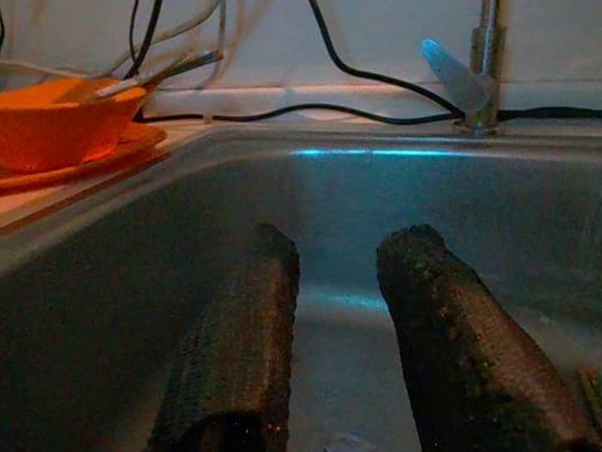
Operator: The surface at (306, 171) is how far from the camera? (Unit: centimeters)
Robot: Around 42.3 centimeters.
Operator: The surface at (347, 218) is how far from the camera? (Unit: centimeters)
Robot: Around 42.7 centimeters.
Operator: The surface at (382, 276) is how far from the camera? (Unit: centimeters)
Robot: Around 9.9 centimeters.
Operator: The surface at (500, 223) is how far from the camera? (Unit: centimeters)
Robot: Around 38.1 centimeters.
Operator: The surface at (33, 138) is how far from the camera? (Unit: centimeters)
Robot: Around 34.9 centimeters.
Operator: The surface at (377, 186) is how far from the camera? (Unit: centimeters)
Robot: Around 40.9 centimeters.
